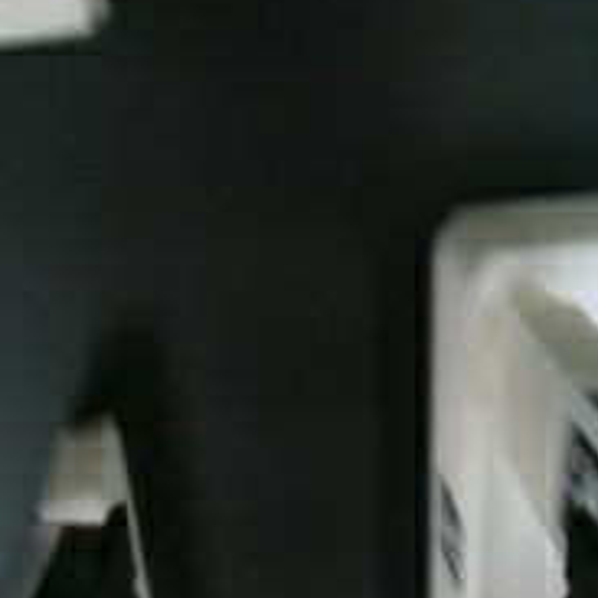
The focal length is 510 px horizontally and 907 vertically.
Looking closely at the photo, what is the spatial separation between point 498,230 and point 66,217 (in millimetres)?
168

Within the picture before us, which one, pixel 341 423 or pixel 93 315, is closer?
pixel 93 315

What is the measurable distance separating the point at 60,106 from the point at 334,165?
0.101 m

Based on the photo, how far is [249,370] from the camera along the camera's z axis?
0.219m

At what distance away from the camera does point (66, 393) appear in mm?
211

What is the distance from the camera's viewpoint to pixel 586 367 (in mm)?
162

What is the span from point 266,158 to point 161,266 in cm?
4.8

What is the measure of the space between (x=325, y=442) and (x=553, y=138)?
0.400 ft

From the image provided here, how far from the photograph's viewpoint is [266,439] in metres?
0.227

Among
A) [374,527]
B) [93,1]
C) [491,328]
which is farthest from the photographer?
[374,527]

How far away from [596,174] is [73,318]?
0.721 feet

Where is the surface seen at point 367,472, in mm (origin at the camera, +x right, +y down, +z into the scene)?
(32, 45, 237)

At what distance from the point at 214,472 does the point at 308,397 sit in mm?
45

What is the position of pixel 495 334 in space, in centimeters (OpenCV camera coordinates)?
(7.6, 0.8, 19.7)

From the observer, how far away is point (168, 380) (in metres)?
0.215

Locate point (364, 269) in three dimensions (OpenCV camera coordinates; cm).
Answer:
(2.8, -0.7, 21.6)

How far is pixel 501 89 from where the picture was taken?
207mm

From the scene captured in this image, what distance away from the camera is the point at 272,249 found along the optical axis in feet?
0.685

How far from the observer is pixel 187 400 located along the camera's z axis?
218 millimetres

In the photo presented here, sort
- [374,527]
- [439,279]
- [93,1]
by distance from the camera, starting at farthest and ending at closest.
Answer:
[374,527], [439,279], [93,1]

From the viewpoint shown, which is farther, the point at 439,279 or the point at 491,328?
the point at 439,279

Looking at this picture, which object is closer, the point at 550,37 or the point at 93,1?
the point at 93,1

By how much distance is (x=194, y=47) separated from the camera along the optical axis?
189 millimetres
